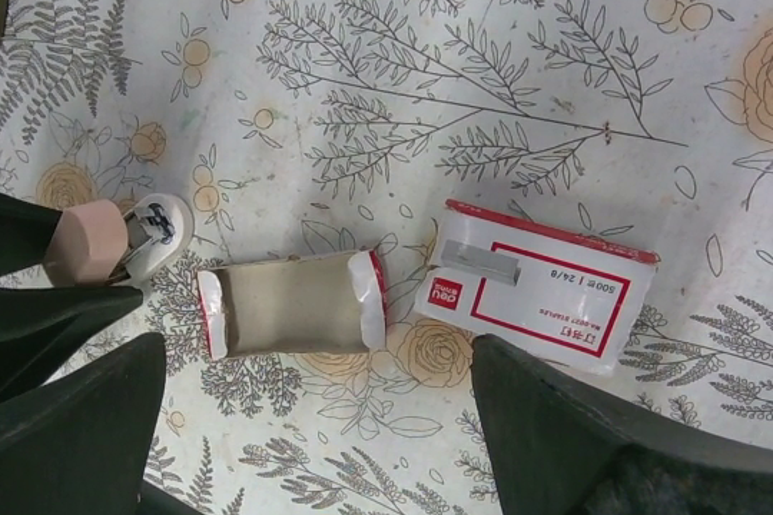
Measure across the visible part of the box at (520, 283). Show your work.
Physical size ≈ 6.4 cm
Endpoints: (432, 258), (636, 316)
Apparent size = sqrt((636 - 432)^2 + (316 - 258)^2) = 212 px
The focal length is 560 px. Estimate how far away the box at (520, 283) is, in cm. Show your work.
Distance from the camera = focal length * physical size / apparent size = 560 * 6.4 / 212 = 16.9 cm
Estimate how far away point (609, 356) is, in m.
0.18
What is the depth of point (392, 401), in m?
0.22
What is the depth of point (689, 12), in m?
0.17
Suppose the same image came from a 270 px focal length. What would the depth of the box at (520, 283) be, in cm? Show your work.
Distance from the camera = focal length * physical size / apparent size = 270 * 6.4 / 212 = 8.2 cm
